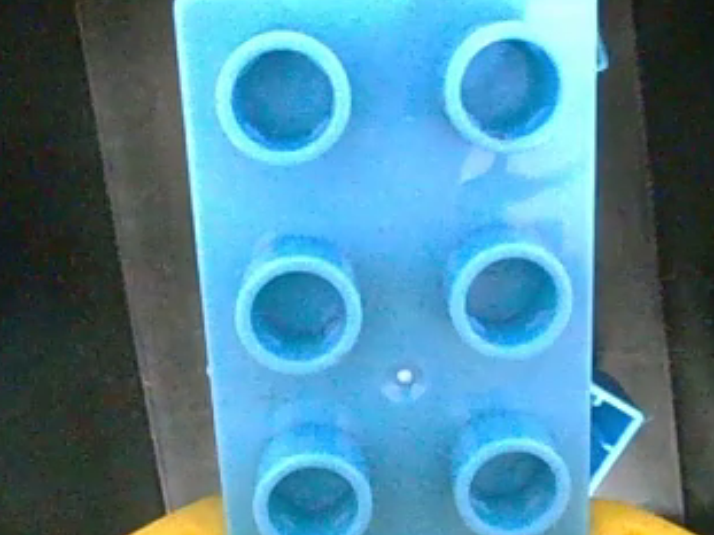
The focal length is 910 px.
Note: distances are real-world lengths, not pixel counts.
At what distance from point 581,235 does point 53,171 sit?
0.10 metres

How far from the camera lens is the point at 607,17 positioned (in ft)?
0.51

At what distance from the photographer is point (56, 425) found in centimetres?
13.6

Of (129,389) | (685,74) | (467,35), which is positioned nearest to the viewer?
(467,35)

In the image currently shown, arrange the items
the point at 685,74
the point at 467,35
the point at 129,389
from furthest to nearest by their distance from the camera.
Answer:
1. the point at 129,389
2. the point at 685,74
3. the point at 467,35

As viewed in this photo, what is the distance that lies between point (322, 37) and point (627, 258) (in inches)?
4.32

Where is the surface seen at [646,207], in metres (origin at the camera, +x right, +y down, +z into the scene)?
(0.052, -0.011, 0.160)

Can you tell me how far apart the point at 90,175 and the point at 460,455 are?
0.345 feet

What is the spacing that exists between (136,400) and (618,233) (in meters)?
0.09

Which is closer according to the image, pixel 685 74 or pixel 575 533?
pixel 575 533

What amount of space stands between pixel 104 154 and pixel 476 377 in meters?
0.11

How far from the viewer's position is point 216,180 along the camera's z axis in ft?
0.22

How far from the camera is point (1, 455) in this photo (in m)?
0.12

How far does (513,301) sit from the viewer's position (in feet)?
0.24

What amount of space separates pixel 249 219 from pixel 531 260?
2.2 cm

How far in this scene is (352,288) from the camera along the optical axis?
0.07 metres

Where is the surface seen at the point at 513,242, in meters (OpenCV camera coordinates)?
(0.012, -0.002, 0.068)

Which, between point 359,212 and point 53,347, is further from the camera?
point 53,347

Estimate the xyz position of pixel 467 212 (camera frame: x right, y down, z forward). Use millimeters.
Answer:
(9, -4, 70)

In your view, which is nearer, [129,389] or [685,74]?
[685,74]

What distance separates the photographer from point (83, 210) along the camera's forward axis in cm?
15.4

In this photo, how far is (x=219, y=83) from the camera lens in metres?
0.06

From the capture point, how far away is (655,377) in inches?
6.51
